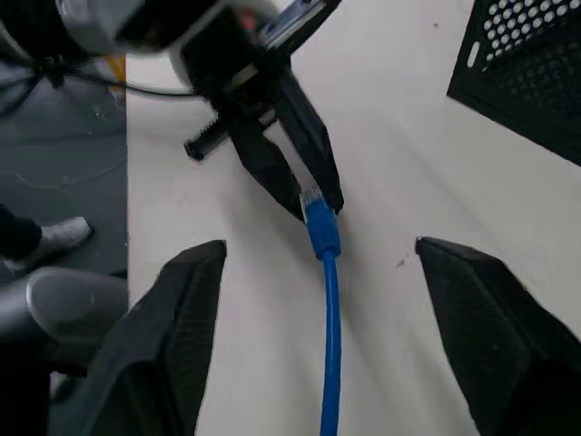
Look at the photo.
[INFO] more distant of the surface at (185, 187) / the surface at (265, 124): The surface at (185, 187)
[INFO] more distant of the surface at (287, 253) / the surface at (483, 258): The surface at (287, 253)
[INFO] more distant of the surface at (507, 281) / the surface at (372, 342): The surface at (372, 342)
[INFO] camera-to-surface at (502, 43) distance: 24.6 cm
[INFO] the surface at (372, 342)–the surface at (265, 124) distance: 12.6 cm
